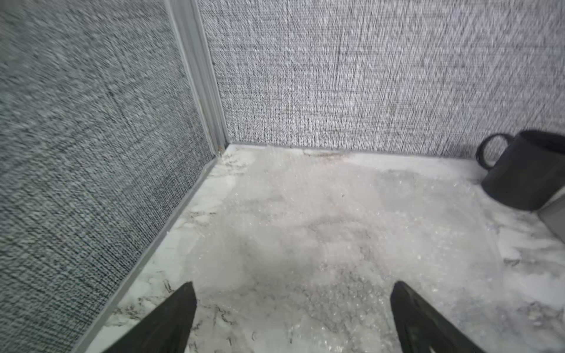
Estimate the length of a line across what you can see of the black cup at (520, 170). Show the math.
Real size ≈ 11.3 cm
Edges: (520, 132), (520, 209)
Size in pixels = 209 − 132 = 77 px
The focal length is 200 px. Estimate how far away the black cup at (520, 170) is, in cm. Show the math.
Distance = focal length × real size / size in pixels = 200 × 11.3 / 77 = 29.4 cm
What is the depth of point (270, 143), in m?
0.513
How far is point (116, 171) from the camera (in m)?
0.312
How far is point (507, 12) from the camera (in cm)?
31.4
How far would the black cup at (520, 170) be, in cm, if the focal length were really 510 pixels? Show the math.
Distance = focal length × real size / size in pixels = 510 × 11.3 / 77 = 74.8 cm
